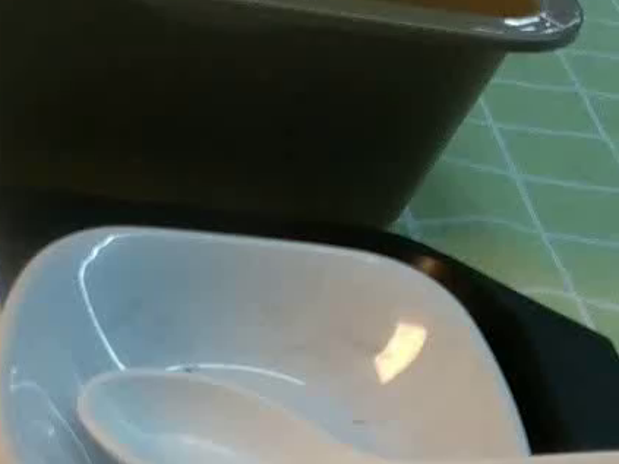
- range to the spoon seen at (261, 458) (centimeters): 31
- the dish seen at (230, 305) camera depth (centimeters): 35
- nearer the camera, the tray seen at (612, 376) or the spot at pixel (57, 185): tray seen at (612, 376)
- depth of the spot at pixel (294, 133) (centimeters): 37
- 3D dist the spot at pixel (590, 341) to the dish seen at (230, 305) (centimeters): 9
